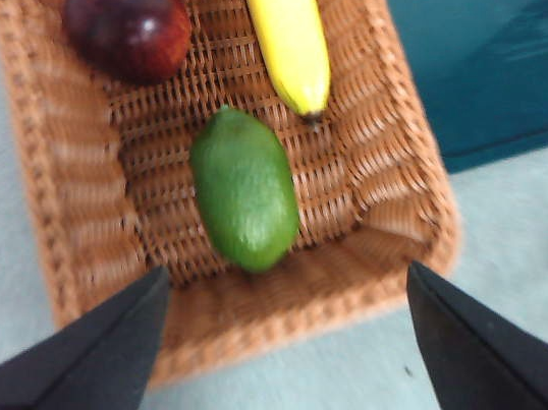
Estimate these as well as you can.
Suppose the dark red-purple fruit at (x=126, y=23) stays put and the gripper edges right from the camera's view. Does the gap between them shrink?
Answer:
no
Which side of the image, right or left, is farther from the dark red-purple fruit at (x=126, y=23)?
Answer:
right
